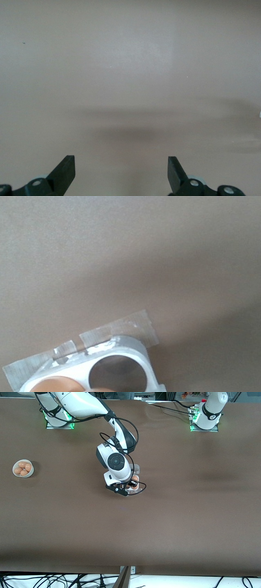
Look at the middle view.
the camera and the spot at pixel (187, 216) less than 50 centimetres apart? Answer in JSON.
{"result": true}
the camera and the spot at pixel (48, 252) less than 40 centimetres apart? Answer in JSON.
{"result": true}
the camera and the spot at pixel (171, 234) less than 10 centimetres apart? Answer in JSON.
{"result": false}
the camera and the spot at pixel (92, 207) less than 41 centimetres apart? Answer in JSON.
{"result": true}
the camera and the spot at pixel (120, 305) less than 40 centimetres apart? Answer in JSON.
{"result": true}
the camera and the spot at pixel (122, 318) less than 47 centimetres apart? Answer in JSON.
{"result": true}
